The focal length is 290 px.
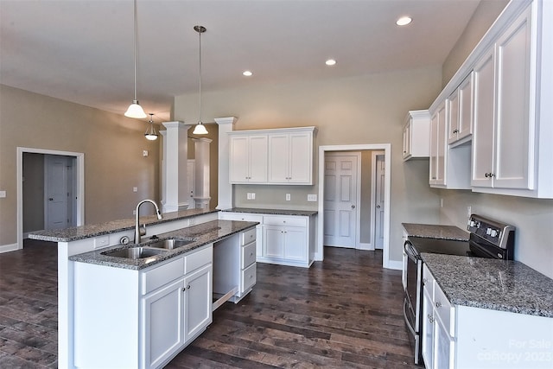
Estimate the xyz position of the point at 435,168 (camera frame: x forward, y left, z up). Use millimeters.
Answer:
(3113, -1735, 179)

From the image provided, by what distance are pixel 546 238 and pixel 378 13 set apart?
8.24ft

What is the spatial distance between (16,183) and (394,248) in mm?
7026

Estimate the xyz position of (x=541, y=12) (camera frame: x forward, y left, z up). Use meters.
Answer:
(1.26, -1.17, 0.76)

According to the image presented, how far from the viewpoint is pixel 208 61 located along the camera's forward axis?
13.8 feet

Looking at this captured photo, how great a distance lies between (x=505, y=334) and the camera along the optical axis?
130 cm

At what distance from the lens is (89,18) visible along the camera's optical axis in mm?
3062

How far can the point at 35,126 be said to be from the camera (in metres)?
5.75

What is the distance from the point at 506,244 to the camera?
77.8 inches

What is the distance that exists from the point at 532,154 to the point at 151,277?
2228mm

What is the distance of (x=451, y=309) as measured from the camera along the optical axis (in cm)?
140

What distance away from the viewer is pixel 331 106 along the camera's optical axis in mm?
4941

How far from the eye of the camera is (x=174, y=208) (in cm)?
590

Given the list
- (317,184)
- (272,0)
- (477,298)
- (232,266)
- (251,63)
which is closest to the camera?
(477,298)

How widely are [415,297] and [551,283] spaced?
0.92 metres

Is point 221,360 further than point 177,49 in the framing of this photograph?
No

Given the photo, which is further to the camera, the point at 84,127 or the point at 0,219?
the point at 84,127

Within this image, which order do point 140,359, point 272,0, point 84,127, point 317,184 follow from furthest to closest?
point 84,127, point 317,184, point 272,0, point 140,359

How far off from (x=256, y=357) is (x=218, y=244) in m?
1.35

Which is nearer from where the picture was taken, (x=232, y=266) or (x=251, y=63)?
(x=232, y=266)

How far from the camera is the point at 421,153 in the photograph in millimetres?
3596

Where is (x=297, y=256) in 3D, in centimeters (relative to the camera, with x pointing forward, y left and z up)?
(466, -35, -117)

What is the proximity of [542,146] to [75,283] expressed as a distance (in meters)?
2.84
